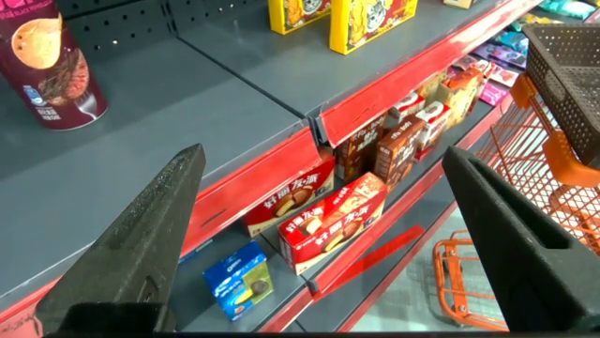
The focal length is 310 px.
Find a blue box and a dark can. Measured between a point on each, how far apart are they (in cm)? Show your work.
Blue box: pixel (238, 277), depth ~ 48.4 cm
Dark can: pixel (44, 69), depth ~ 26.2 cm
Difference across the image ~ 27.7 cm
Depth difference = 48.4 - 26.2 = 22.2 cm
Distance = sqrt(difference across the image**2 + depth difference**2) = sqrt(27.7**2 + 22.2**2) = 35.5 cm
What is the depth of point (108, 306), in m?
0.064
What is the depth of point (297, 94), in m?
0.327
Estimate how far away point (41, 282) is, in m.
0.201
